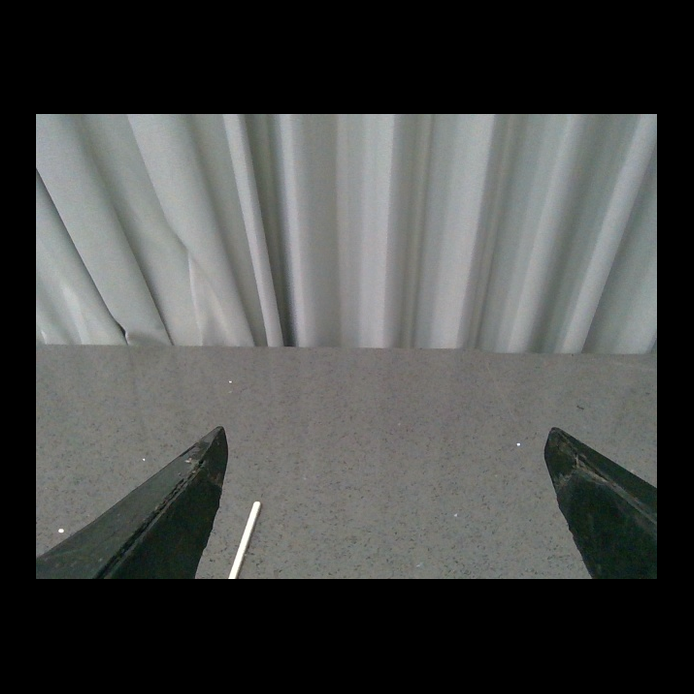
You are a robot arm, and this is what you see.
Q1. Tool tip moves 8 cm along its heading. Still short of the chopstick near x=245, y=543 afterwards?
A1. yes

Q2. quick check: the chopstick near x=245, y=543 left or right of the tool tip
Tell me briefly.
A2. From what I can see, left.

